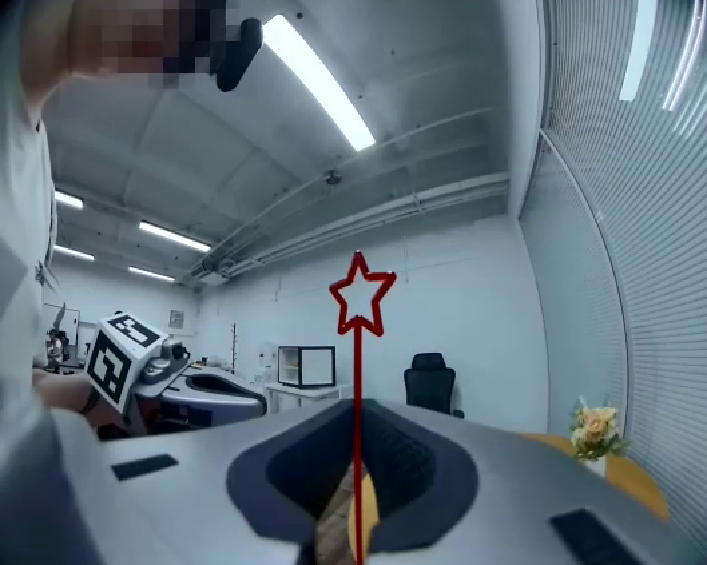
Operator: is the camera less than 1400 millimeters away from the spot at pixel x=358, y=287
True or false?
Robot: false
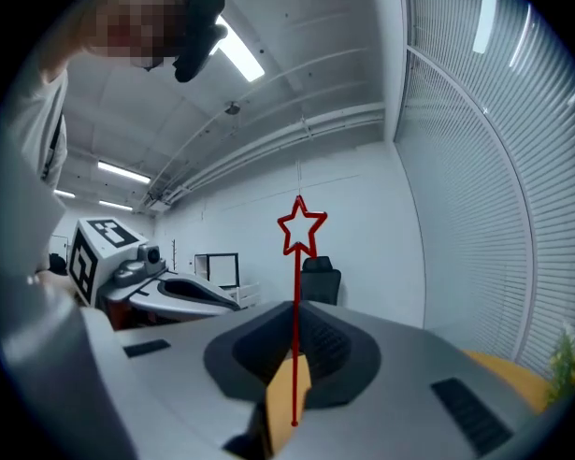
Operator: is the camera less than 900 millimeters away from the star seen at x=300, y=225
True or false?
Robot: false
